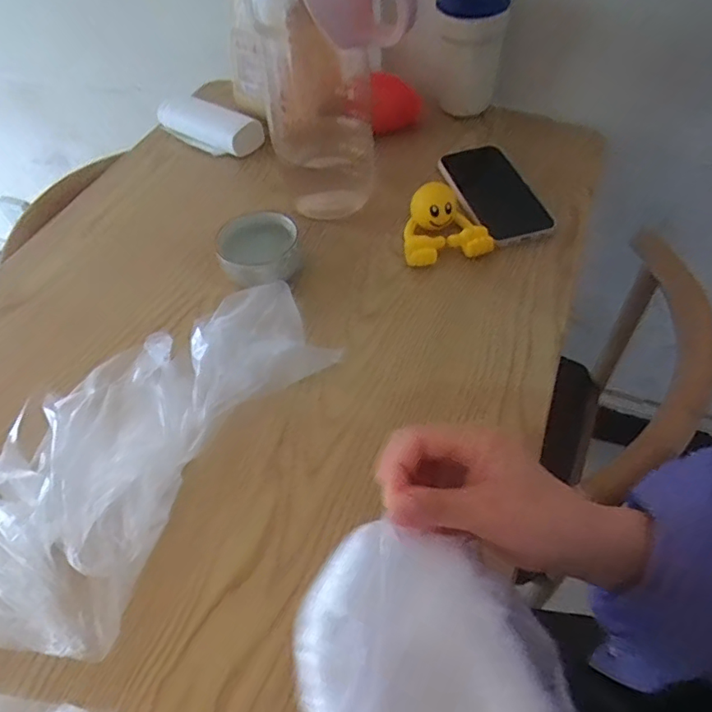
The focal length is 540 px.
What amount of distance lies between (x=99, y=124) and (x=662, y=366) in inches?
45.88

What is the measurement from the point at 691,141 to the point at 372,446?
1.826 ft

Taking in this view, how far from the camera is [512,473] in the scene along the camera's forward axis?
0.30 m

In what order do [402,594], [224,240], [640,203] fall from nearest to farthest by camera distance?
[402,594]
[224,240]
[640,203]

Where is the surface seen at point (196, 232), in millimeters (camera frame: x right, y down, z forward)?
(-183, -142, 626)

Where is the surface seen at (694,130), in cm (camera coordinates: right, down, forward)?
(38.9, -25.9, 62.6)

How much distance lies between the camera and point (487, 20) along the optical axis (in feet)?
1.96

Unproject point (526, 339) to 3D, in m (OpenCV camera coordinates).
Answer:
(0.158, -0.016, 0.505)

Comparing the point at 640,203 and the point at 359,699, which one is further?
the point at 640,203

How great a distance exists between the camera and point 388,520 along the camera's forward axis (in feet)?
0.93

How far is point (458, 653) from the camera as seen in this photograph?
24.9cm

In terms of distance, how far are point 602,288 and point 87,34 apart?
3.253ft

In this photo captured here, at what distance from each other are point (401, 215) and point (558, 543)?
410 mm

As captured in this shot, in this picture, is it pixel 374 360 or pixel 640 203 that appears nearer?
pixel 374 360

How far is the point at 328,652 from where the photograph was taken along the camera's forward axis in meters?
0.24

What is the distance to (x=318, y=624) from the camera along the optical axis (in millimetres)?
251

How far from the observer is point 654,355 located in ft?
3.25

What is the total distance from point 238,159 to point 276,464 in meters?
0.44

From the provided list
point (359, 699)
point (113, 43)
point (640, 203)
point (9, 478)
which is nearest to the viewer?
point (359, 699)

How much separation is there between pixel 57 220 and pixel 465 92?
528 millimetres

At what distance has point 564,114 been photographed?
83.8cm

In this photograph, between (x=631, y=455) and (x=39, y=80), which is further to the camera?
(x=39, y=80)

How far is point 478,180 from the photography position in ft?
2.17
